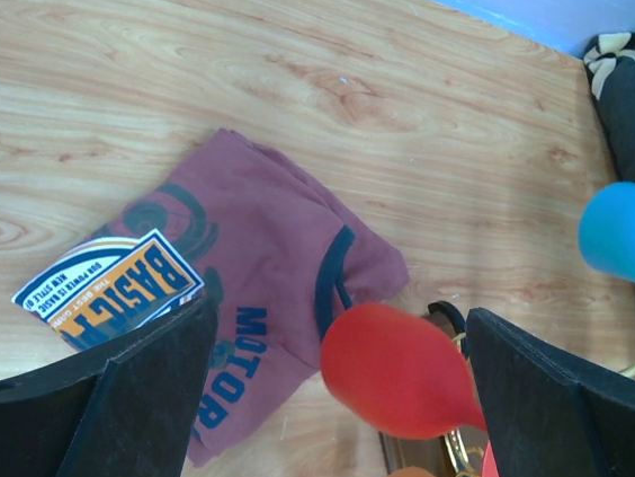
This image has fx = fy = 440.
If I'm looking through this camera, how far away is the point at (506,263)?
52.8 centimetres
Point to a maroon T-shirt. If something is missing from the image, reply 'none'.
(267,273)
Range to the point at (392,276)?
45.0 centimetres
